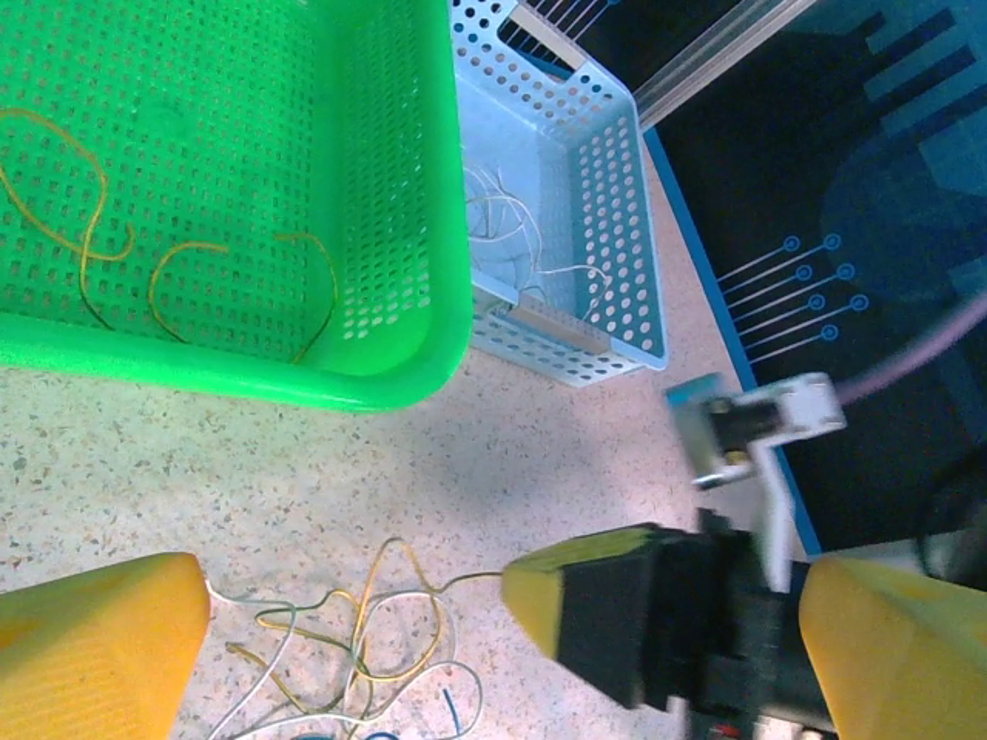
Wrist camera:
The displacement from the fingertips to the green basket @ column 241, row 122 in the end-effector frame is 6.4 inches to the left, 1.6 inches up and 12.7 inches forward.
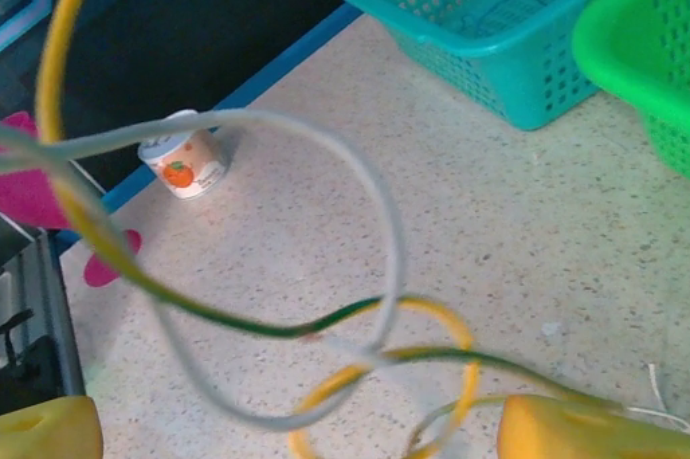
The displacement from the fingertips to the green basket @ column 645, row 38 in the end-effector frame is 7.9 inches to the right, 1.5 inches up and 9.7 inches forward.
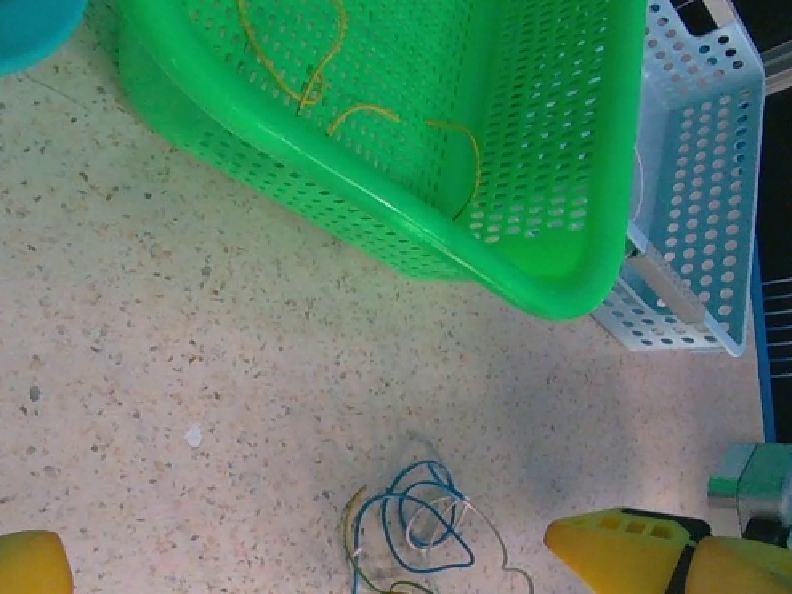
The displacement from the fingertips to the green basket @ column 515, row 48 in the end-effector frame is 3.4 inches to the right, 2.3 inches up and 14.6 inches forward.
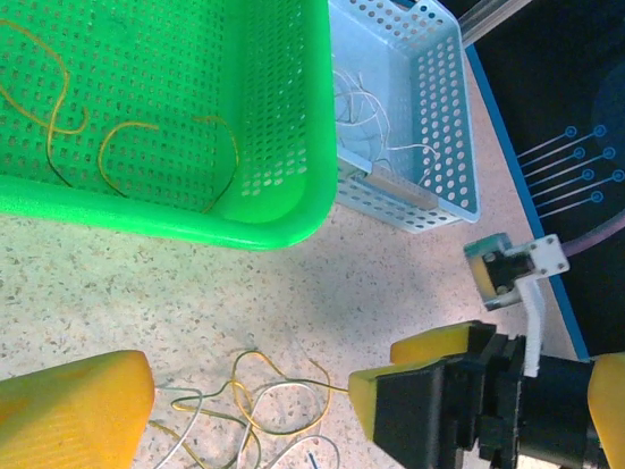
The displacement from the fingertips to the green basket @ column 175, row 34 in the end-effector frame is 6.5 inches to the left, 1.6 inches up and 12.8 inches forward.
